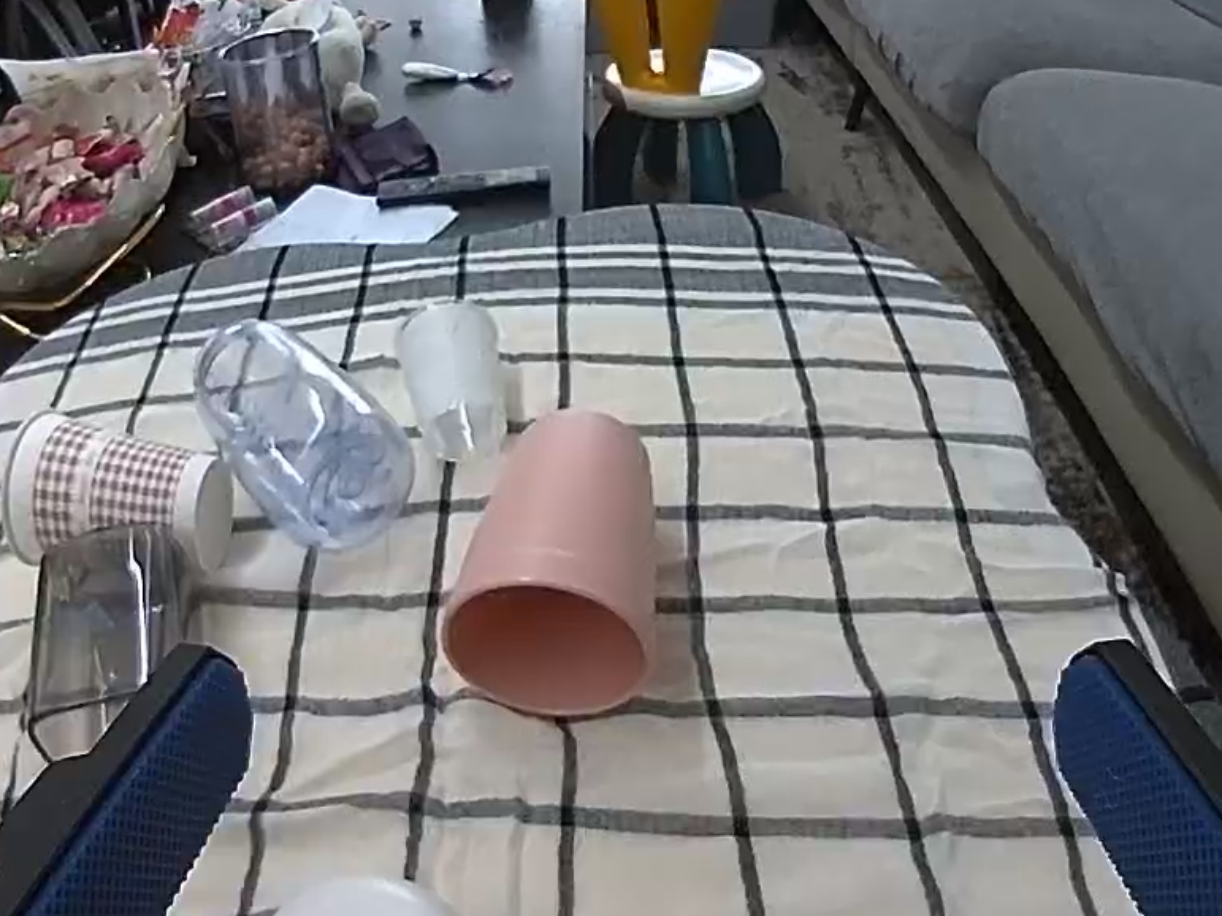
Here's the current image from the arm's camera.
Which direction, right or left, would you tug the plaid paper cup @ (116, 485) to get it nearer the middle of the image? right
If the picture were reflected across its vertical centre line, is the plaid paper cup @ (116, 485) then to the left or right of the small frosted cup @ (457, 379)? right
